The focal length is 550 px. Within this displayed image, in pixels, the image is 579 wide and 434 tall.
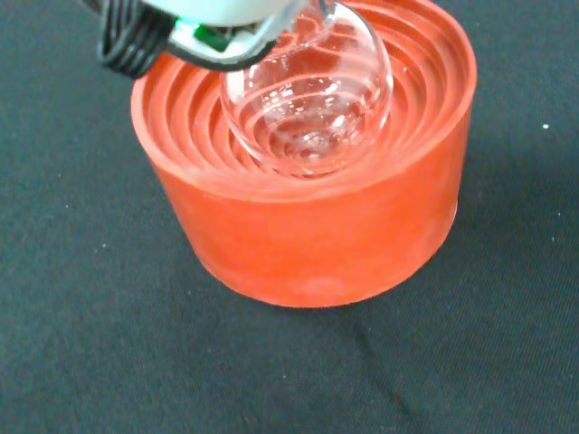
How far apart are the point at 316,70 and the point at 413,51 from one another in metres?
0.037

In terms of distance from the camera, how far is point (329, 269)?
0.149m

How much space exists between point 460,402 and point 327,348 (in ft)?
0.124

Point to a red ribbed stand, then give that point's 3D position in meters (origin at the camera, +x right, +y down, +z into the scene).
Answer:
(308, 227), at (0.004, 0.002, 0.134)

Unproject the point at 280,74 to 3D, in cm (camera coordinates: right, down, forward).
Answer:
(-0.3, -3.8, 14.8)

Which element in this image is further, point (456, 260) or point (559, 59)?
point (559, 59)

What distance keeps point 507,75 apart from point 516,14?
0.131ft

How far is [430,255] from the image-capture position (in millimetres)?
168

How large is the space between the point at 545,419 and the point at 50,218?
0.168m

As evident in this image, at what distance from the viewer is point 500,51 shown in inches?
8.91

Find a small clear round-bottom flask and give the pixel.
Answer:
(308, 100)

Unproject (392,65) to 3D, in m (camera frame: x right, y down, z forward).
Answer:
(0.030, -0.047, 0.169)

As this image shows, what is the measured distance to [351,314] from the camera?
0.538 feet

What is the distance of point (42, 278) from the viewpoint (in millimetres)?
183

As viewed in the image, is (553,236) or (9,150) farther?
(9,150)

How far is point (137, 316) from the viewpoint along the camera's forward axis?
17.1 cm

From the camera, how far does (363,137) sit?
6.02 inches

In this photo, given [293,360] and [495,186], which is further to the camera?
[495,186]

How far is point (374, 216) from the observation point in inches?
5.35
